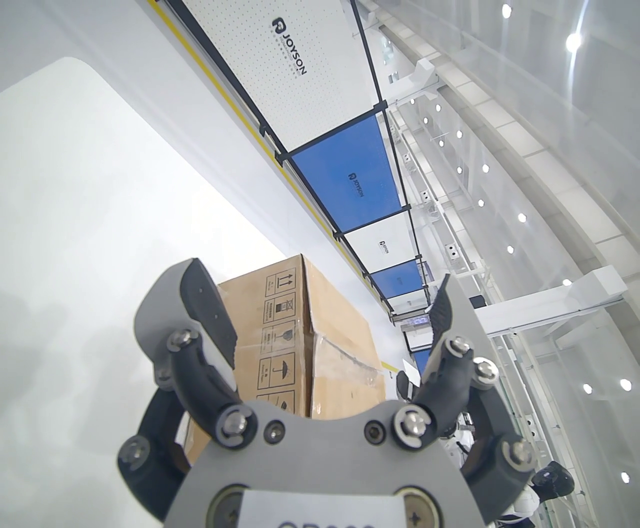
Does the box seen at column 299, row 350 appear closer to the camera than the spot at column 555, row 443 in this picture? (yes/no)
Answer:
Yes
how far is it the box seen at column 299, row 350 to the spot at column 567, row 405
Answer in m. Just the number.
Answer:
9.33
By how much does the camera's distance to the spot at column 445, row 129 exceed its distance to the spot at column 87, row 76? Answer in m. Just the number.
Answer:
7.18
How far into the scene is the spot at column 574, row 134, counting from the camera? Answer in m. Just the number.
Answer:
4.59
